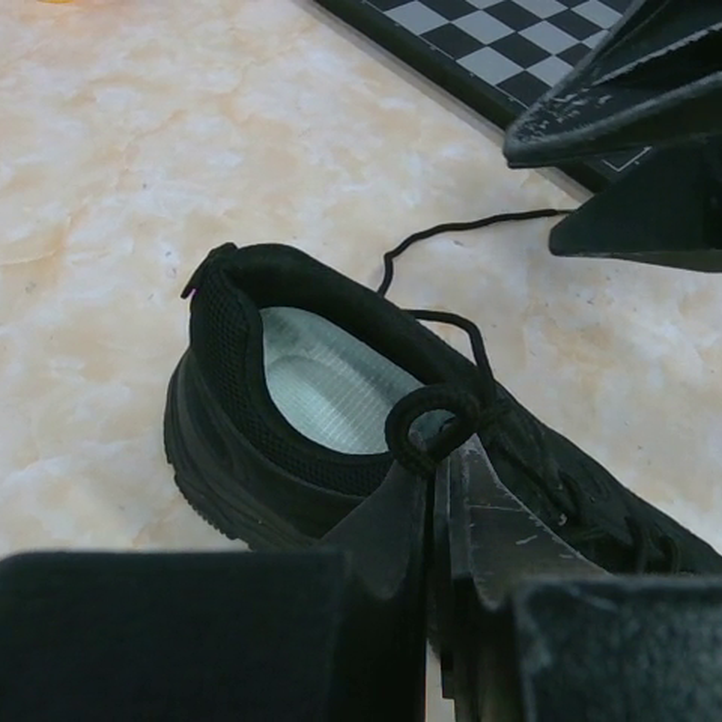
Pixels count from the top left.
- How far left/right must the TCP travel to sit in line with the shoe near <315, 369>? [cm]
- left by 4.5 cm
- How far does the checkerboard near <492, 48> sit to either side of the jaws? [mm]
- right by 35 mm
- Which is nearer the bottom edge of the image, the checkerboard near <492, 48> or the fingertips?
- the fingertips
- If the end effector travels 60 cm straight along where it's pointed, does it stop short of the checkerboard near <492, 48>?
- nope
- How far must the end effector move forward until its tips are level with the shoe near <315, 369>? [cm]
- 6.2 cm
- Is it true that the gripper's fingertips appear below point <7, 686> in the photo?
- nope
